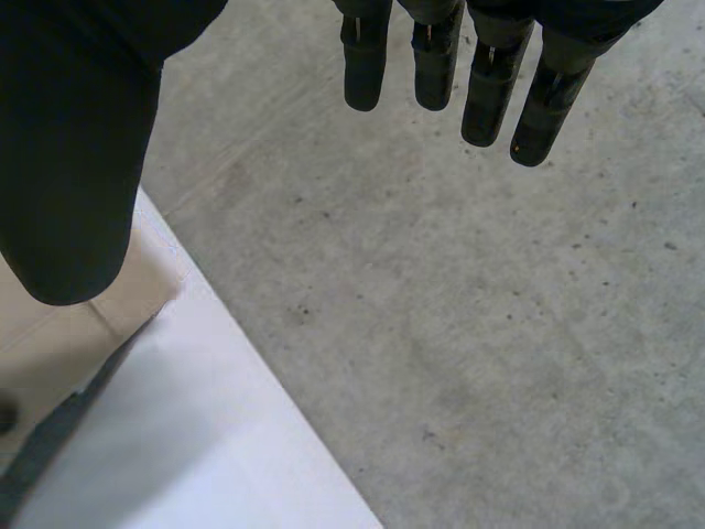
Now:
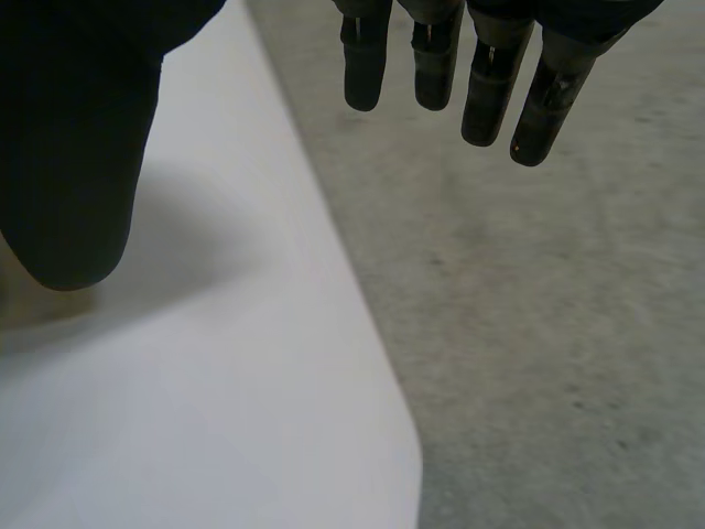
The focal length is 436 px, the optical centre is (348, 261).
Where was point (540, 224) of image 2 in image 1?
[520, 368]
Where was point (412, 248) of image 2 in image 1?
[399, 428]
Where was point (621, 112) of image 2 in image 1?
[555, 244]
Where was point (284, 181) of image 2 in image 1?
[244, 406]
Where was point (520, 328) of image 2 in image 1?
[541, 486]
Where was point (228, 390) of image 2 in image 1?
out of view
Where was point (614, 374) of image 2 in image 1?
[662, 513]
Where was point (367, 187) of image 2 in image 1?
[334, 376]
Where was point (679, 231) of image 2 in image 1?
[657, 340]
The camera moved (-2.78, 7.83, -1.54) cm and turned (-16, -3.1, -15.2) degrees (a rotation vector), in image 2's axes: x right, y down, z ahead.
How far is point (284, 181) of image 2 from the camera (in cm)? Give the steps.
In image 1: (244, 406)
Lens distortion: small
With the camera's turn undone = (244, 406) rotated by (16, 3.1, 15.2) degrees = (256, 253)
Disparity in y = 253 - 181 = 72 px
Pixels from centre = 253 - 261 = -8 px
Depth = (focal length * move down - pixels from centre * move ahead) / disparity = (436 * 7.83 - (-8) * (-1.54)) / 72 = (3413.88 - 12.32) / 72 = 3401.56 / 72 = 47.2 cm
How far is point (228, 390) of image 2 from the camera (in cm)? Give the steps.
In image 1: out of view, so can't triangulate
Depth ≈ 24.5 cm
